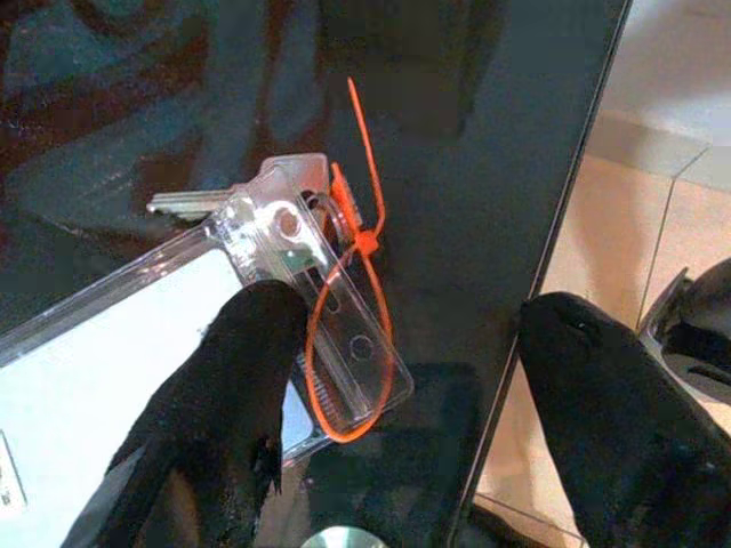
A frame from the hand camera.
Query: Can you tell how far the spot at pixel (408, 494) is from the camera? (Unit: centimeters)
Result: 10.9 cm
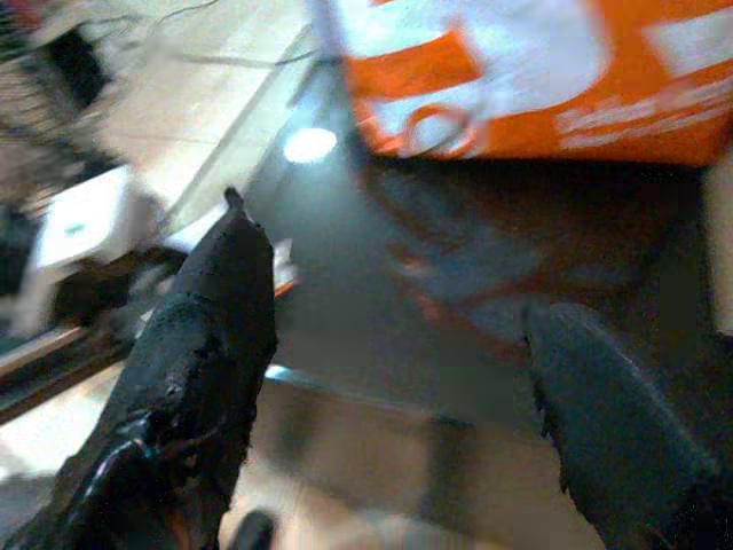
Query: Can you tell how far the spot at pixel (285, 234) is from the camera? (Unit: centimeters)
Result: 36.8 cm
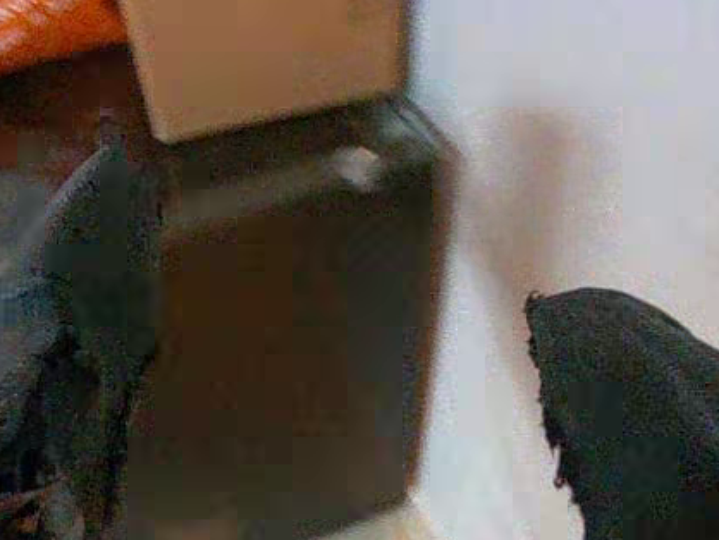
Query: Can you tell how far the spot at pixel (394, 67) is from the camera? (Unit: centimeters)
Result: 46.7 cm
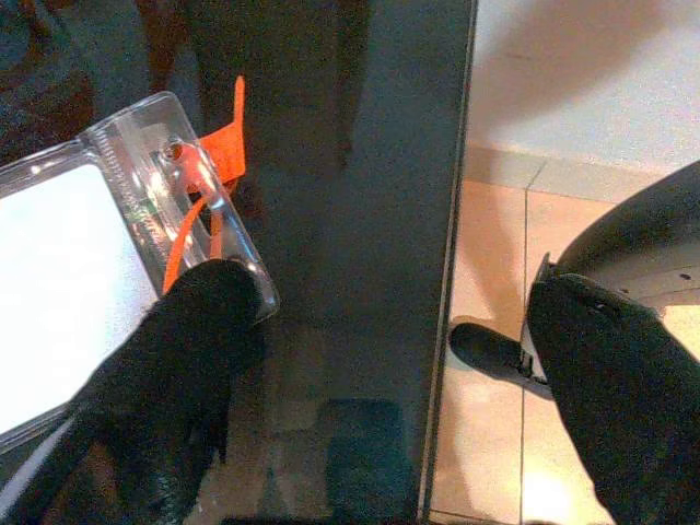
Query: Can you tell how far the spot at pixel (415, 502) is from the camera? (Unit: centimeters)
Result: 10.0 cm
